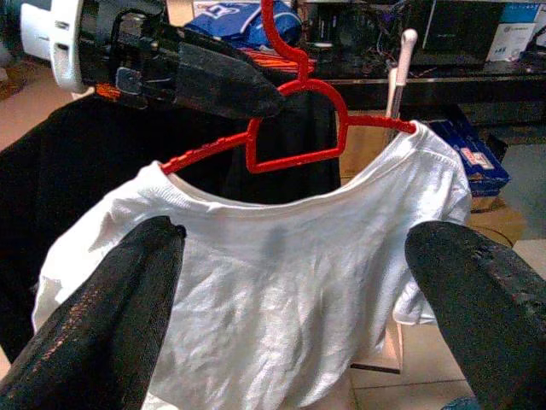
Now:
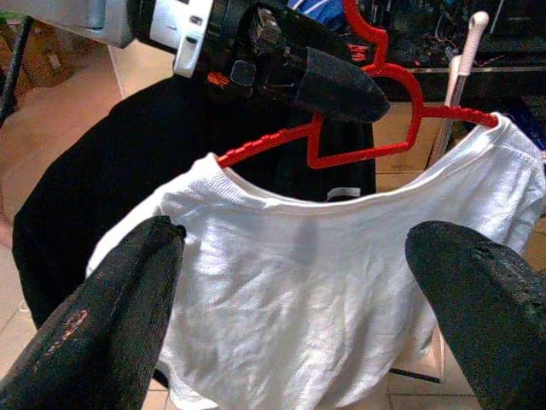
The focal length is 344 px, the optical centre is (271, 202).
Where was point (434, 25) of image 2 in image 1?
[376, 40]
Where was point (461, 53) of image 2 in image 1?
[397, 65]
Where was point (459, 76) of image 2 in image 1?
[397, 86]
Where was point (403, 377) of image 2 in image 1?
[365, 372]
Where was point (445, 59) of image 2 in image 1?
[386, 71]
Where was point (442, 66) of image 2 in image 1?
[383, 77]
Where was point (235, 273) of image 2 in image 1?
[187, 275]
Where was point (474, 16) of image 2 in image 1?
[405, 33]
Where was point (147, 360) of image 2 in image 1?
on the gripper
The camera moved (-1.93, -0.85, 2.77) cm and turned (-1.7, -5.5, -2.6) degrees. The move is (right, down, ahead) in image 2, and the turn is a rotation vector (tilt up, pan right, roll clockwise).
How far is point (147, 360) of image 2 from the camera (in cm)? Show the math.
In image 1: it moves with the camera, so can't triangulate
Estimated depth ≈ 7.6 cm
